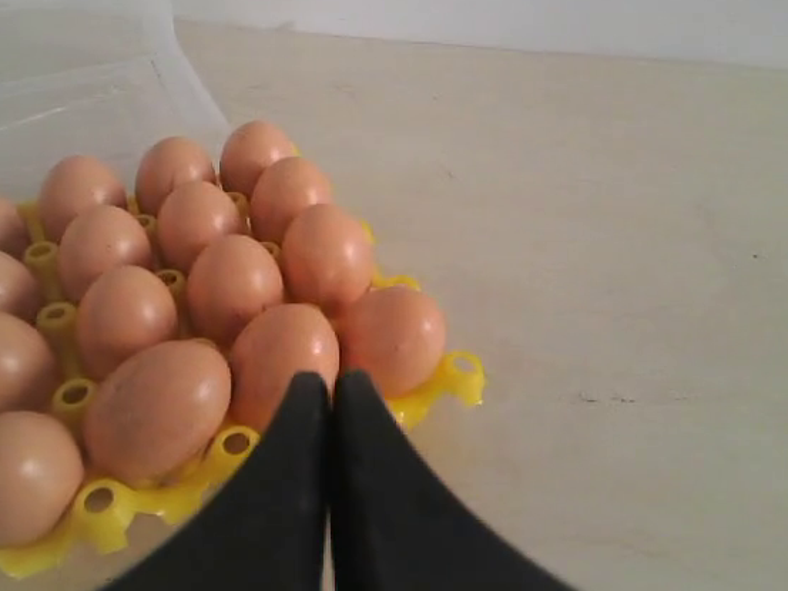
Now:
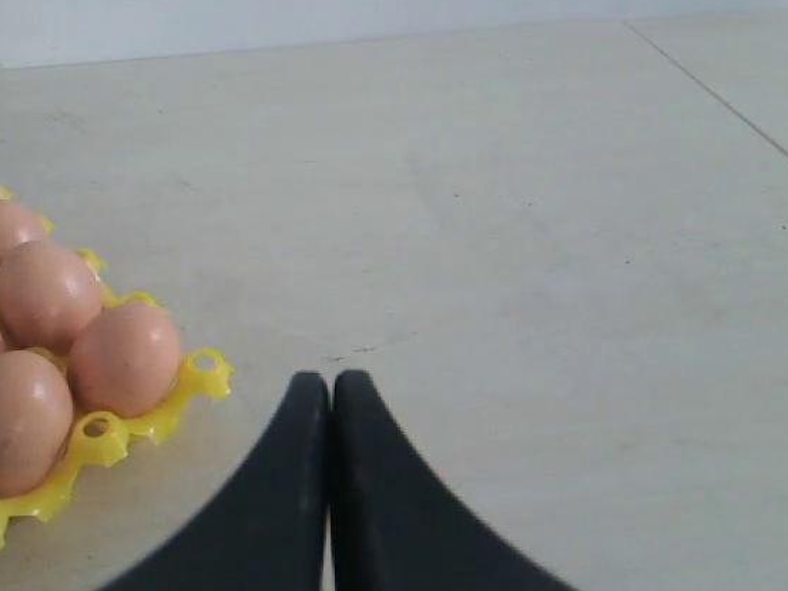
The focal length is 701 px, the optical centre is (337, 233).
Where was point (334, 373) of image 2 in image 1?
[582, 413]
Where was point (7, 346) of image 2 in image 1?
[285, 297]
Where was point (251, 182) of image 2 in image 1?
[516, 188]
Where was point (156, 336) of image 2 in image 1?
[427, 326]
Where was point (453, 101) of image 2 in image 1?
[761, 147]
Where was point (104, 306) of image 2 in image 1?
[372, 282]
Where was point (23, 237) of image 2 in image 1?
[312, 197]
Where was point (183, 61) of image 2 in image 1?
[462, 52]
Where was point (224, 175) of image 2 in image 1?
[489, 175]
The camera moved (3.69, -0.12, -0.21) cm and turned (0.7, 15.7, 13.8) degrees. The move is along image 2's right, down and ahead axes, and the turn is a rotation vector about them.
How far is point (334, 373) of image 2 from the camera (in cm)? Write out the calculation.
In image 1: (582, 413)
Lens distortion: small
With the camera's turn undone = (582, 413) rotated by (-0.7, -15.7, -13.8) degrees = (417, 373)
Shift in x = 417 - 334 = 83 px
Pixels from centre = 417 - 337 = 80 px
Depth = (focal length * move right - pixels from centre * move ahead) / shift = (701 * 3.69 - 80 * (-0.21)) / 83 = (2586.69 - (-16.8)) / 83 = 2603.49 / 83 = 31.4 cm
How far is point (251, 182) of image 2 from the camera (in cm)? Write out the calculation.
In image 1: (516, 188)
Lens distortion: small
With the camera's turn undone = (516, 188) rotated by (-0.7, -15.7, -13.8) degrees = (308, 180)
Shift in x = 308 - 251 = 57 px
Pixels from centre = 308 - 337 = -29 px
Depth = (focal length * move right - pixels from centre * move ahead) / shift = (701 * 3.69 - (-29) * (-0.21)) / 57 = (2586.69 - 6.09) / 57 = 2580.6 / 57 = 45.3 cm
